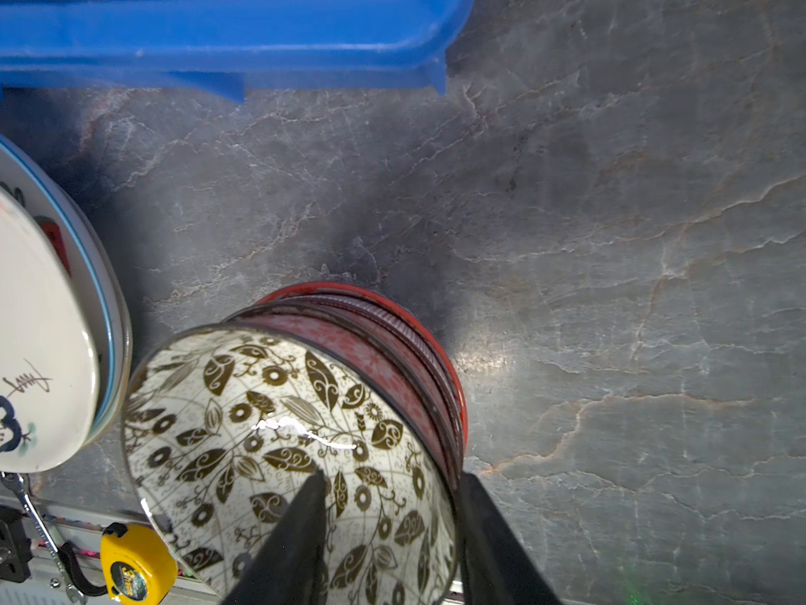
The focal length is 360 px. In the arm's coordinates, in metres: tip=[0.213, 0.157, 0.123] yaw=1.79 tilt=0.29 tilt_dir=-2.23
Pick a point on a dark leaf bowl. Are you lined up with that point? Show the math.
Dark leaf bowl: at (273, 425)
Going straight down, the gripper lands at: (424, 336)
Offset right in the picture ≈ -0.062 m
Offset up in the picture ≈ -0.021 m
Picture right, in the arm's axes = (cos(yaw), sin(yaw)) = (cos(1.79), sin(1.79)) = (-0.217, 0.976)
Picture up, in the arm's axes = (-sin(yaw), cos(yaw)) = (-0.976, -0.217)
Move = offset right × picture right + offset up × picture up = -0.062 × (-0.217, 0.976) + (-0.021) × (-0.976, -0.217) = (0.034, -0.056) m
Goal = tip + move = (0.213, 0.157) + (0.034, -0.056) = (0.247, 0.101) m
Length of the move = √(0.034² + (-0.056)²) = 0.066 m
Lined up (within 0.02 m)? 0.066 ≥ 0.02, so no
